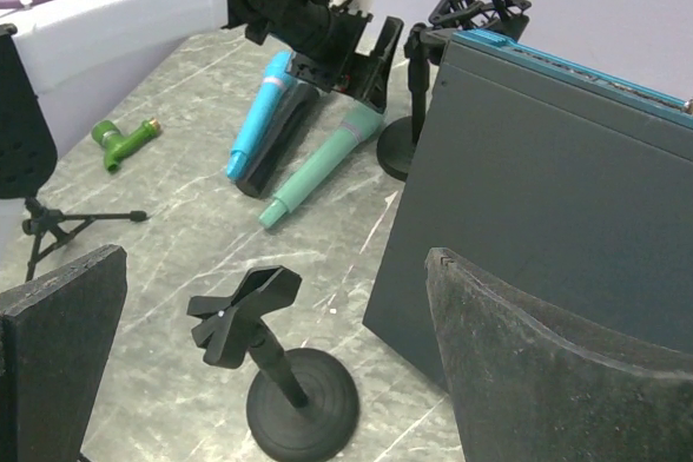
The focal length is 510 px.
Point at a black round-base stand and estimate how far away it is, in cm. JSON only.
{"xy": [303, 434], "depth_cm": 47.3}
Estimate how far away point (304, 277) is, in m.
0.590
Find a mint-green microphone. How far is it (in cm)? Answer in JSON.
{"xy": [362, 124], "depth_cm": 67.5}
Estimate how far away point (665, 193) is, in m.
0.286
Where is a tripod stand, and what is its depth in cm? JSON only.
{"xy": [46, 219], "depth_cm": 64.6}
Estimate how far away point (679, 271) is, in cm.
29.3
